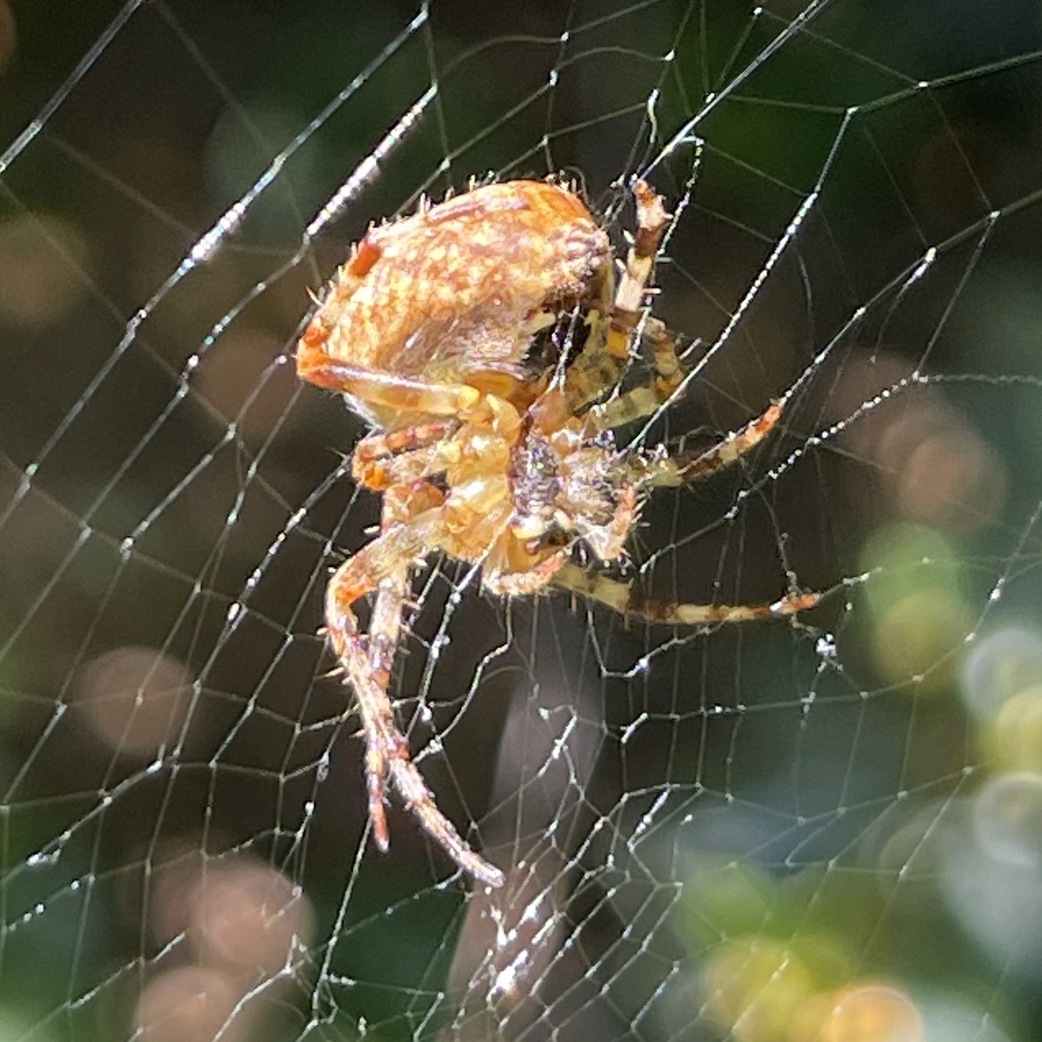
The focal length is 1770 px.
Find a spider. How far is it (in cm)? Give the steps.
Position in the image: (495, 431)
Opposite edges: (432, 837), (532, 180)
Span in the image = sqrt((532 - 432)**2 + (837 - 180)**2) = 665 px
True span ~ 2.5 cm
Distance = focal length * true span / span in the image = 1770 * 2.5 / 665 = 6.7 cm
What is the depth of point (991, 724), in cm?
8.5
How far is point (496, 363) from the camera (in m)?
0.07
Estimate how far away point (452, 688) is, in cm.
8.7
